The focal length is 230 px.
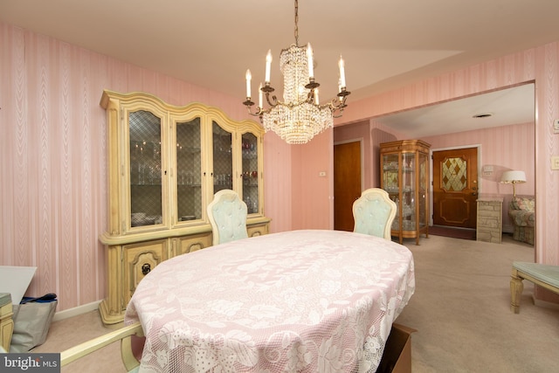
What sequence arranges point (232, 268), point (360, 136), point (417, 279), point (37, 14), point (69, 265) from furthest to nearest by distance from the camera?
point (360, 136) → point (417, 279) → point (69, 265) → point (37, 14) → point (232, 268)

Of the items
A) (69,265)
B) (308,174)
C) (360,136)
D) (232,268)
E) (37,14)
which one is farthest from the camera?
(360,136)

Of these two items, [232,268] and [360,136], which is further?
[360,136]

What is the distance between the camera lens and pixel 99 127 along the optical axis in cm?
218

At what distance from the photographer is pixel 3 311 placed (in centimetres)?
140

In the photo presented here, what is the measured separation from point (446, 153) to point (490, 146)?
831mm

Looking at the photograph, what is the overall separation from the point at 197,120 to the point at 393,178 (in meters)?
3.73

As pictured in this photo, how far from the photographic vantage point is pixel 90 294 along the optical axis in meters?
2.11

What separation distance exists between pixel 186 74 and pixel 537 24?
315 cm

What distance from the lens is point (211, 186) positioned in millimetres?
2566

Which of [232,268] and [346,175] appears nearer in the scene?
[232,268]

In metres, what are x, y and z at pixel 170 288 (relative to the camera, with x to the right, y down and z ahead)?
(-0.44, 0.41, 0.94)

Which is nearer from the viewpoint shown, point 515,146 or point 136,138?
point 136,138

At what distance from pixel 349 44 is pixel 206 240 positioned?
7.66 feet

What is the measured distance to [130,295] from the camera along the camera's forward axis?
6.57 ft

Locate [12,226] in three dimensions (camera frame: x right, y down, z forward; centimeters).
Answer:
(-206, 31, 179)

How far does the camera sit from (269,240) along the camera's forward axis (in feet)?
5.80

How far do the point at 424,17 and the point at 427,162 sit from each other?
405 cm

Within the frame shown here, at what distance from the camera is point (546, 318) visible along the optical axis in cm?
191

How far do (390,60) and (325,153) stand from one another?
65.5 inches

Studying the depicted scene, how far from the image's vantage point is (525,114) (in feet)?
14.2

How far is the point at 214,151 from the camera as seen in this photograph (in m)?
2.64

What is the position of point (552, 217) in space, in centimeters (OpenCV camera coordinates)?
(243, 28, 206)
